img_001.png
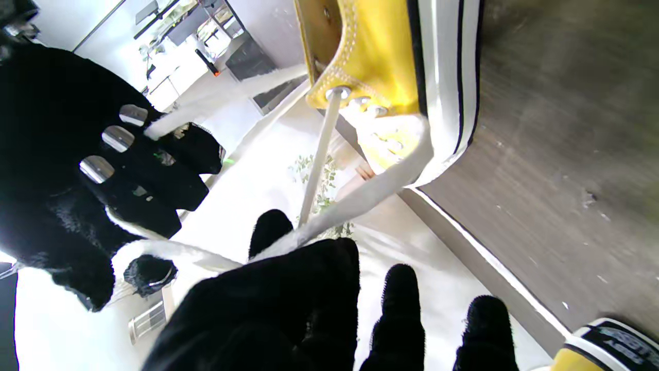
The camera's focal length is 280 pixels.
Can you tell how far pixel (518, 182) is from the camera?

15.6 cm

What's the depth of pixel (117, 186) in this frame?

12.9 cm

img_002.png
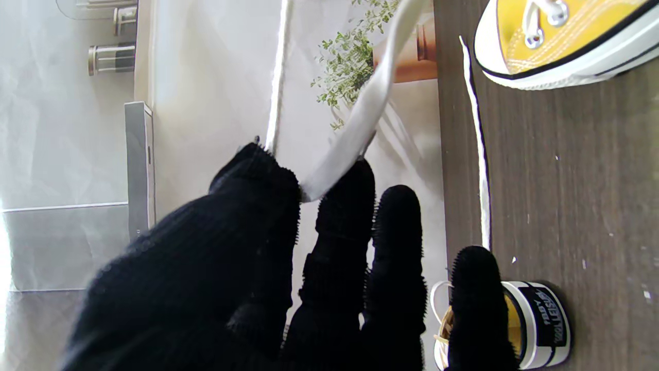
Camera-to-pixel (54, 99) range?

53.8 cm

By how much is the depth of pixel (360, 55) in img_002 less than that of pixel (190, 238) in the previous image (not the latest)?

20.1 cm

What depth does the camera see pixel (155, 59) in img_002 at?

51.9 cm

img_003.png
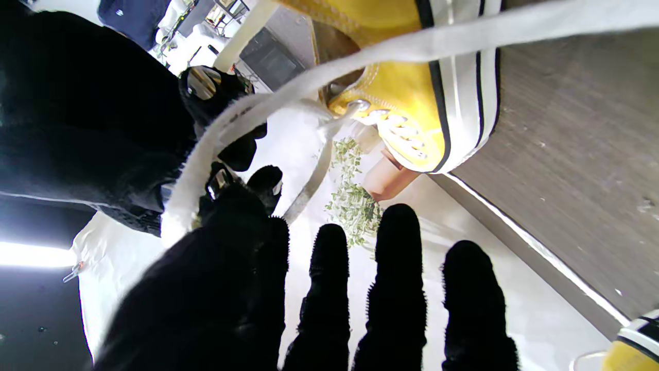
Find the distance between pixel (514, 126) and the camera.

15.9 cm

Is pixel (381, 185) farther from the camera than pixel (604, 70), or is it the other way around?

Pixel (381, 185)

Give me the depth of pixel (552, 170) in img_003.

16.1 cm

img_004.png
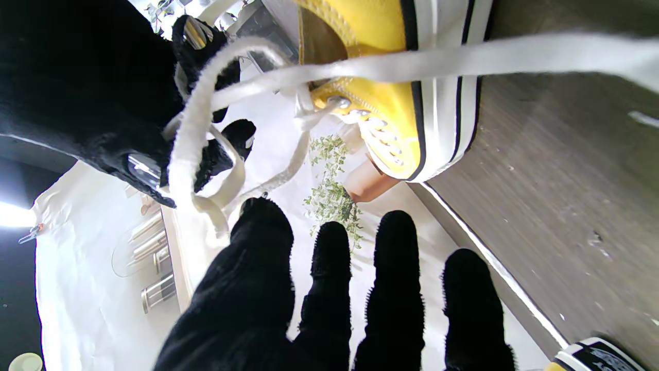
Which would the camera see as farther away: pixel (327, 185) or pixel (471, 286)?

Pixel (327, 185)

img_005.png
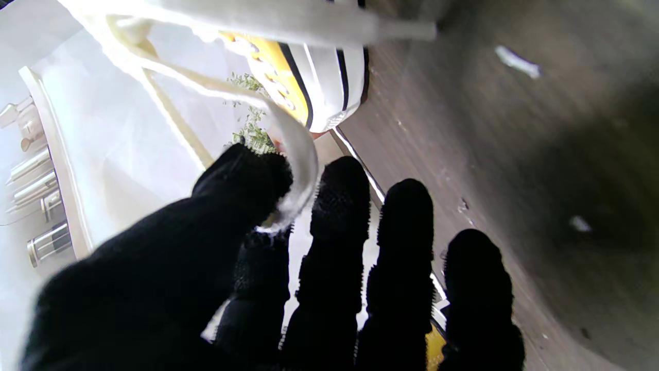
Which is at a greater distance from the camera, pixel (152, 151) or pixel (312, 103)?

Pixel (152, 151)

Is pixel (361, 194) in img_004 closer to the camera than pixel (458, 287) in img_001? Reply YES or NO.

NO

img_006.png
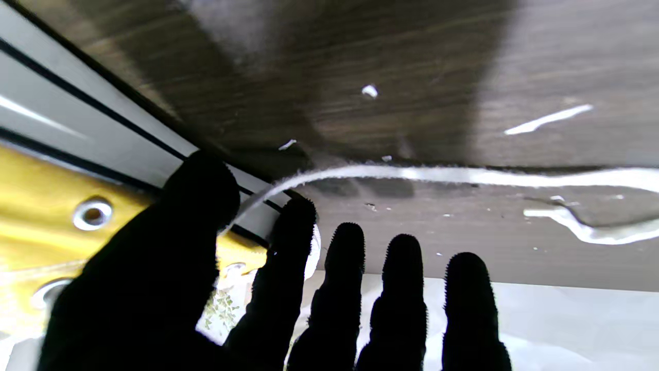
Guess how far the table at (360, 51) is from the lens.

6.6 cm

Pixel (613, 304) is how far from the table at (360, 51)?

54.7 cm

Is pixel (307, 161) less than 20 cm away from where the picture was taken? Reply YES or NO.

YES

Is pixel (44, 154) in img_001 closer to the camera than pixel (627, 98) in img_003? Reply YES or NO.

NO

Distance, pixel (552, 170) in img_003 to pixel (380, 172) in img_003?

39.6 cm

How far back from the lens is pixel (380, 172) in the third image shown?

55.5 cm

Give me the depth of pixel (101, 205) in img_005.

55.4 cm

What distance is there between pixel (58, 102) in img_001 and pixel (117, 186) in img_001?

4.9 cm

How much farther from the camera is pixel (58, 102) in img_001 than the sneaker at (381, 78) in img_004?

3.3 cm

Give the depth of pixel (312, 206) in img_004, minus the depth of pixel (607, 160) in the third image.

46.9 cm

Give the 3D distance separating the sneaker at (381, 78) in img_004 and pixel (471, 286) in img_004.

8.1 cm

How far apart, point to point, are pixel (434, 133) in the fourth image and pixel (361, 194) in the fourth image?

40.5 cm

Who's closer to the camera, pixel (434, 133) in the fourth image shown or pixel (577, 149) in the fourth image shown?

Pixel (577, 149) in the fourth image shown

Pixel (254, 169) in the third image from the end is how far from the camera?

67.6 cm

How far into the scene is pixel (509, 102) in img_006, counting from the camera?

7.5 cm

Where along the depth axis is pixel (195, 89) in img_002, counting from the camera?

51.4 cm

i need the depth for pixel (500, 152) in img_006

10.0 cm

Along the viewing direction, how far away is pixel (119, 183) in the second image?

52.3 cm

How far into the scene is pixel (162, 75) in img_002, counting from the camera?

51.9 cm

